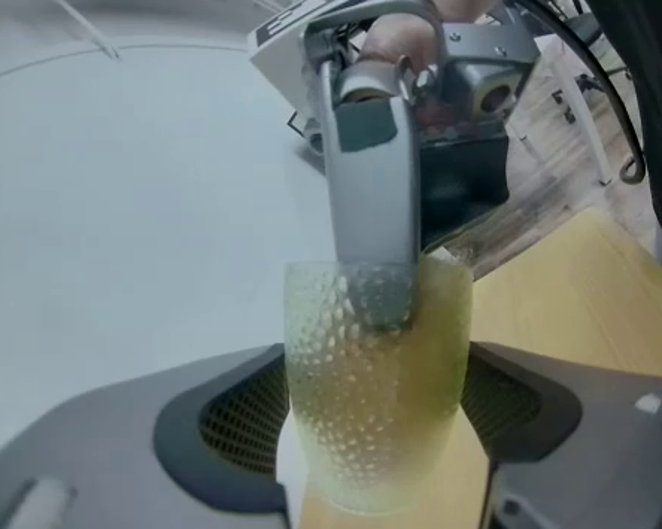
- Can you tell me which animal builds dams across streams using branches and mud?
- The beaver
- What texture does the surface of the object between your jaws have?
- Small raised bumps
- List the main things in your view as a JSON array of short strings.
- ["translucent cup", "gripper jaws", "gray mechanical device", "white table", "light wood surface", "black cable", "wood floor"]
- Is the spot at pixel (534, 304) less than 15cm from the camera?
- Nope.
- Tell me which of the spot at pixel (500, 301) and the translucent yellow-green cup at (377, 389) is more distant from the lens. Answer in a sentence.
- Of the spot at pixel (500, 301) and the translucent yellow-green cup at (377, 389), the more remote from the camera is the spot at pixel (500, 301).
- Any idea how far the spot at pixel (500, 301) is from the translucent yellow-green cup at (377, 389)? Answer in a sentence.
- The real-world distance between the spot at pixel (500, 301) and the translucent yellow-green cup at (377, 389) is approximately 30cm.
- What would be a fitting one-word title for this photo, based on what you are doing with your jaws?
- Grasping
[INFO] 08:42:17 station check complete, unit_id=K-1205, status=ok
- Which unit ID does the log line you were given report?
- The log line reports unit ID K-1205.
